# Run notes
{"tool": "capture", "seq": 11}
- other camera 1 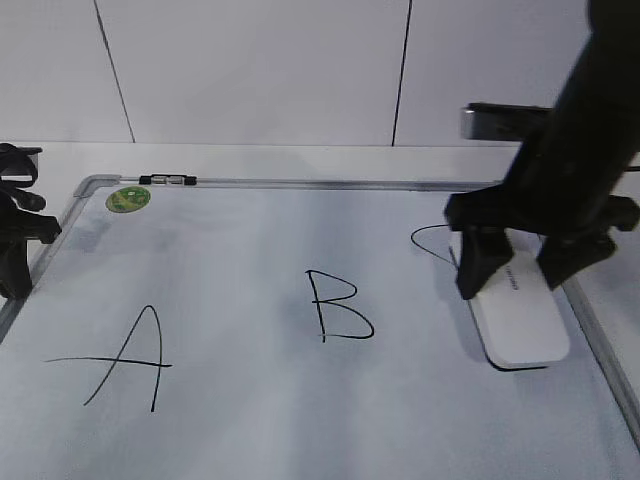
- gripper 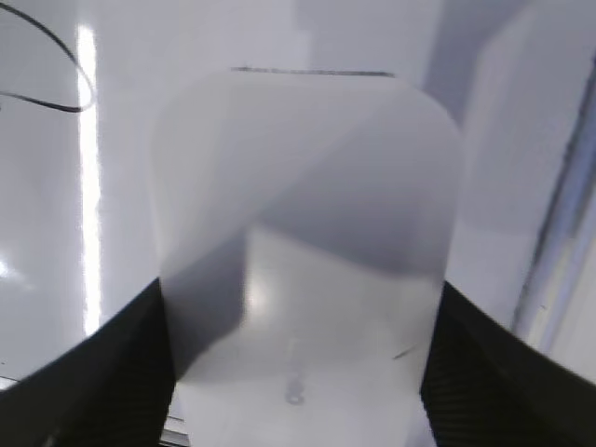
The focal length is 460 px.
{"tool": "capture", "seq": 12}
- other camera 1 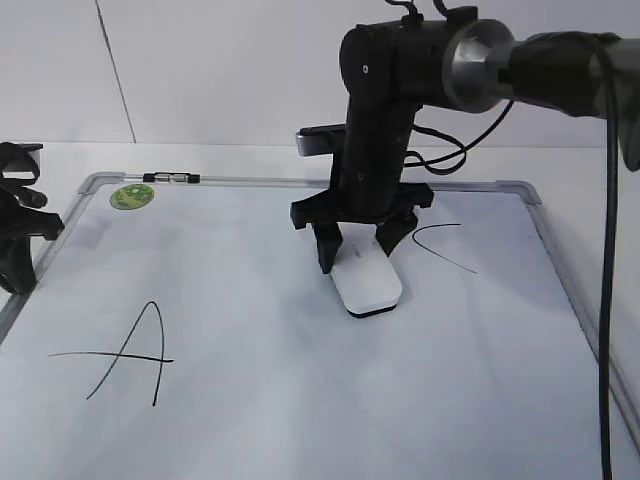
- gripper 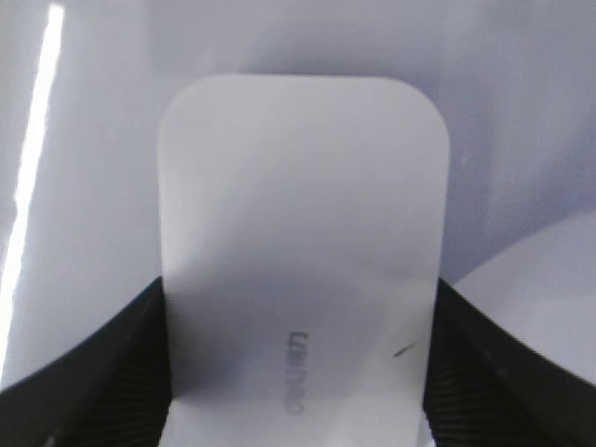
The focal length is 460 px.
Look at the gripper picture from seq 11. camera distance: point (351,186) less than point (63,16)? yes
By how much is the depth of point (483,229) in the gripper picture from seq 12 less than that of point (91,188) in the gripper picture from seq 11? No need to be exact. 107 millimetres
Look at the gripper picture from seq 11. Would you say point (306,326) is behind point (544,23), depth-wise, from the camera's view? no
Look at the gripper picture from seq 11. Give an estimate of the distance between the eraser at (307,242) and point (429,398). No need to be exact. about 47 millimetres
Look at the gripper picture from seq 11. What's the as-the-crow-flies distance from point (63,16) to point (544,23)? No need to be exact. about 200 millimetres
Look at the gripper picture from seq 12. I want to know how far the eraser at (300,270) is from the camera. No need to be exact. about 101 millimetres
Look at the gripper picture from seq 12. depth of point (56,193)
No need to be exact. about 132 millimetres
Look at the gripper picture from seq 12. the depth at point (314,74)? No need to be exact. about 115 millimetres
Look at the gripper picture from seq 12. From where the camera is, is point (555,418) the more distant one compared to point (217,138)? no
